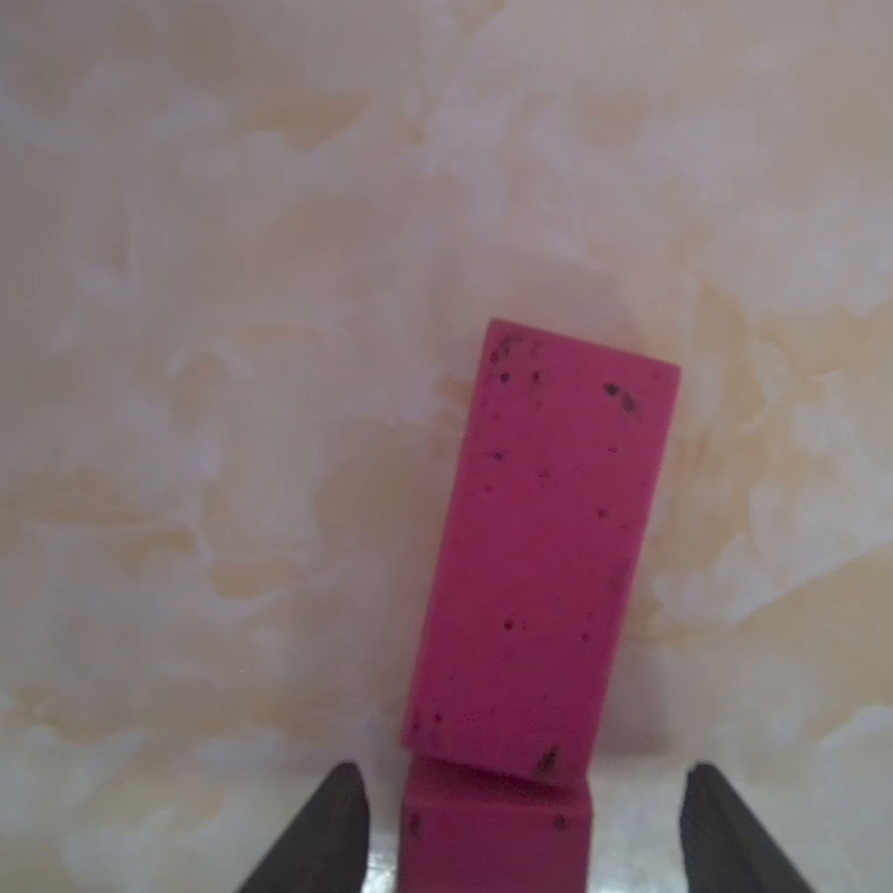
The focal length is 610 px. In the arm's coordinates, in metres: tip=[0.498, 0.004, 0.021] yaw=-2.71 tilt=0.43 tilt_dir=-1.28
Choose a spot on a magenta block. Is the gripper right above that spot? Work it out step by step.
Magenta block: at (491, 887)
Spot straight below the gripper: (526, 793)
Offset right in the image ≈ -0.005 m
Offset up in the image ≈ -0.002 m
Image right, in the arm's axes = (cos(yaw), sin(yaw)) = (cos(-2.71), sin(-2.71)) = (-0.908, -0.418)
Image up, in the arm's axes = (-sin(yaw), cos(yaw)) = (0.418, -0.908)
Move = offset right · image right + offset up · image up = -0.005 · (-0.908, -0.418) + (-0.002) · (0.418, -0.908) = (0.004, 0.004) m
New position = tip + move = (0.498, 0.004) + (0.004, 0.004) = (0.502, 0.008) m
Distance to move = √(0.004² + 0.004²) = 0.006 m
Lined up (within 0.02 m)? 0.006 < 0.02, so yes
